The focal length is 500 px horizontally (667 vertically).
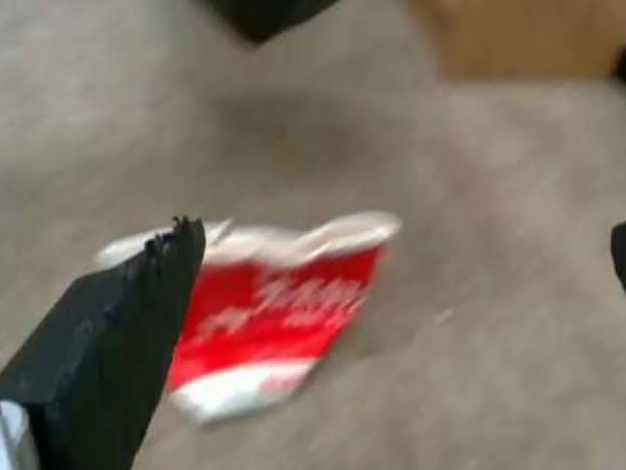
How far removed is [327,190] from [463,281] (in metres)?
0.14

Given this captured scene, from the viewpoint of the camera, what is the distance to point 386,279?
404mm

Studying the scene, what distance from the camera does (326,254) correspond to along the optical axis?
0.31 metres

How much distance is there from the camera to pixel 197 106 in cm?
49.2

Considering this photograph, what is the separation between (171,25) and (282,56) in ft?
0.40

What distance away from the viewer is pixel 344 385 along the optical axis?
341 mm

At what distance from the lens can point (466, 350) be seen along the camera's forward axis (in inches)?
14.77

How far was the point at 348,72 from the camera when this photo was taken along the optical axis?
0.57 meters

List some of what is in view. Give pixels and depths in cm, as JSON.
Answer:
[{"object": "packet", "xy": [272, 310], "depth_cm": 32.0}]

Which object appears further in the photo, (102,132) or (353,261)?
(102,132)

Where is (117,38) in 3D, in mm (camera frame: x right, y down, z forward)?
(-195, -149, 533)

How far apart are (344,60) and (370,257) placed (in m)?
0.31

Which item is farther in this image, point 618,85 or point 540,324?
point 618,85

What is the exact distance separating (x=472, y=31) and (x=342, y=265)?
0.40m

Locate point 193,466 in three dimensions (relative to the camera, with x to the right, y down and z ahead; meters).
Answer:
(-0.068, 0.100, 0.296)

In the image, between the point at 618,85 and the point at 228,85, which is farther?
the point at 618,85

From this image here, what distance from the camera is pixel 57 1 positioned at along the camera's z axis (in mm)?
553

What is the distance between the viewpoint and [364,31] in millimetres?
641
